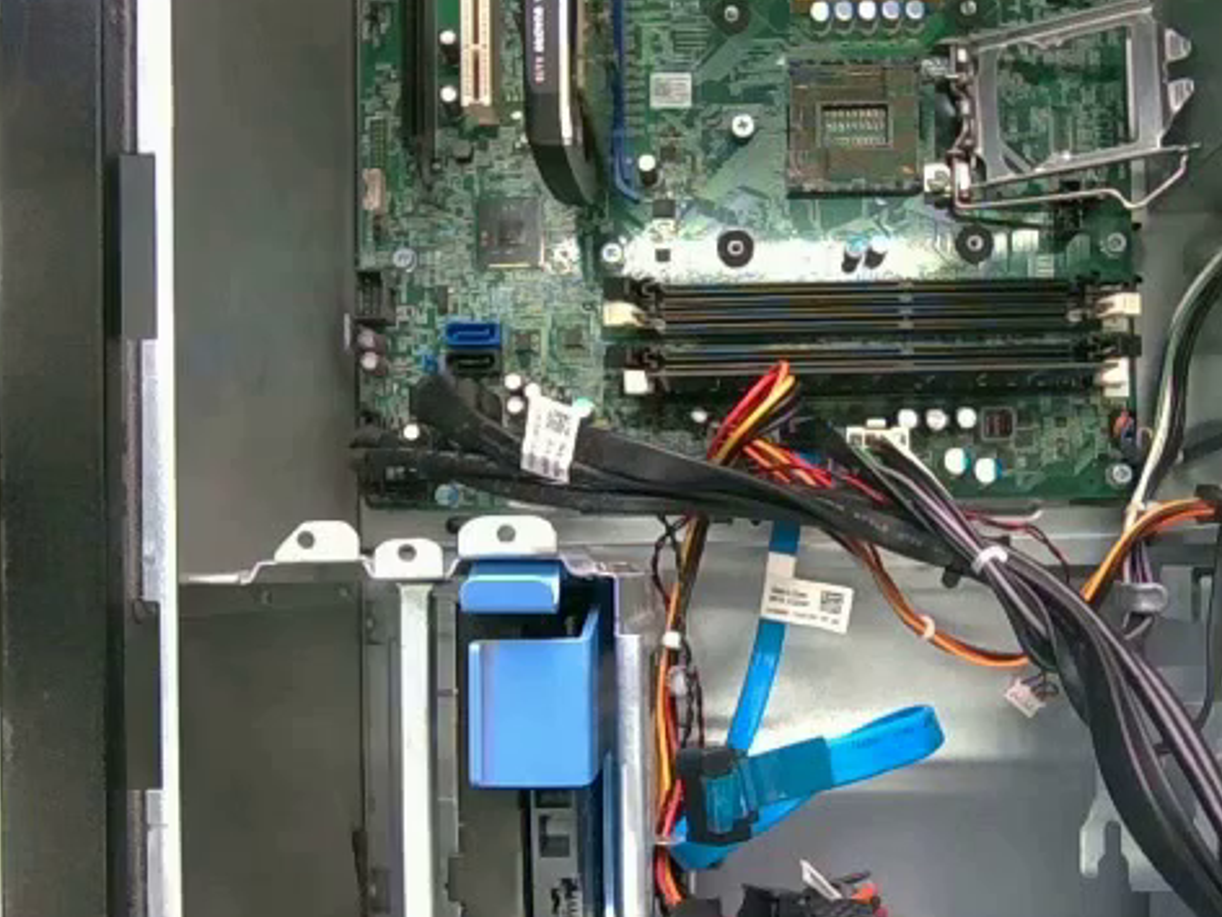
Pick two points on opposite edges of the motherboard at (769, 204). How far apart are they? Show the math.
Physical size ≈ 24.4 cm
Opposite edges: (358, 197), (1135, 212)
Size in the image = √((1135 − 358)² + (212 − 197)²) = 777 px
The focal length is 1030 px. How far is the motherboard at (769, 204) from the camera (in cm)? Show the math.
Depth = focal length × physical size ÷ size in the image = 1030 × 24.4 ÷ 777 = 32.3 cm
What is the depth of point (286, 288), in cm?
26.8
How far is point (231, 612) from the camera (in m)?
0.245
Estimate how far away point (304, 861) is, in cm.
28.1
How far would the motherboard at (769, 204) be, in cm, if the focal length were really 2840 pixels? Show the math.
Depth = focal length × physical size ÷ size in the image = 2840 × 24.4 ÷ 777 = 89.2 cm
